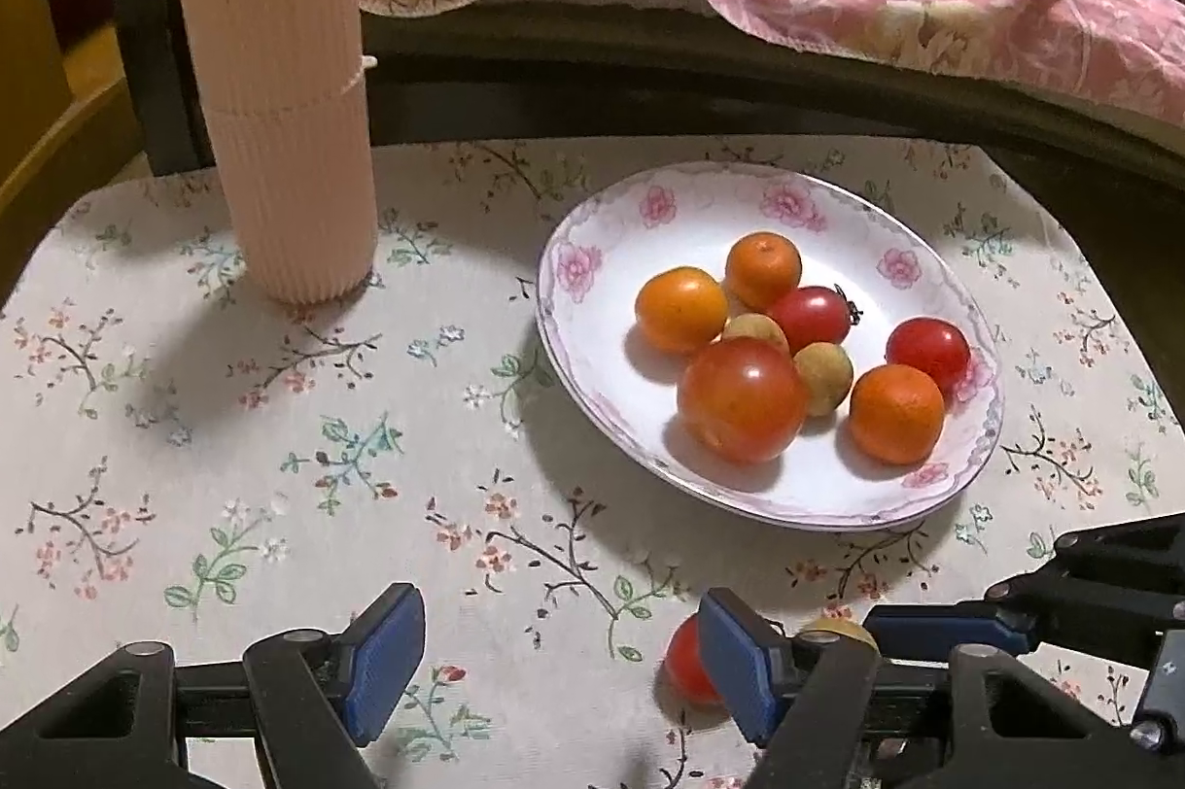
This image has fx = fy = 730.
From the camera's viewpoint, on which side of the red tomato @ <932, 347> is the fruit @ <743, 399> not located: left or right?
Right.
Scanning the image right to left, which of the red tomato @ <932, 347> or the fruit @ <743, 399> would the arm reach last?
The fruit.
